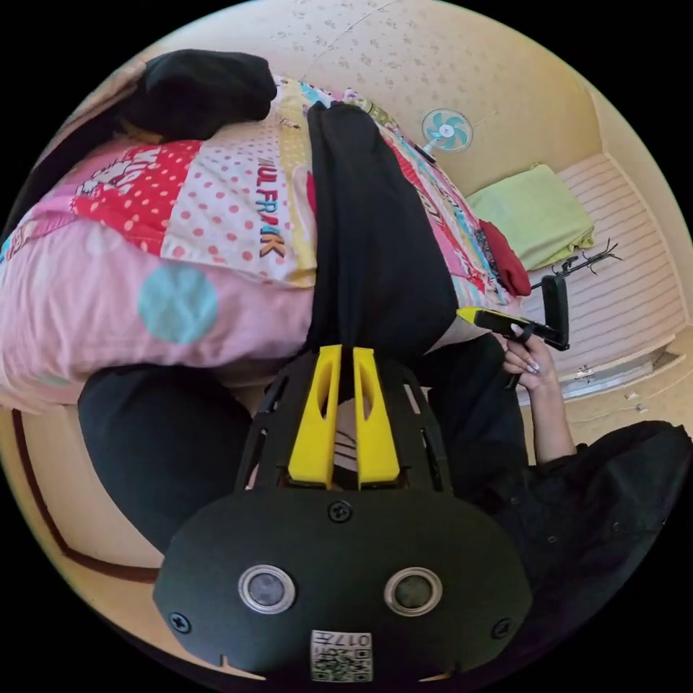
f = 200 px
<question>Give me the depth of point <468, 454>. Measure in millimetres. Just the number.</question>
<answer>326</answer>
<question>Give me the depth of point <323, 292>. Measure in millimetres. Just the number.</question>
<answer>177</answer>
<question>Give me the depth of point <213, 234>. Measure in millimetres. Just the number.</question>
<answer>120</answer>
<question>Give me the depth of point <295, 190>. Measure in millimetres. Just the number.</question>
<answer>177</answer>
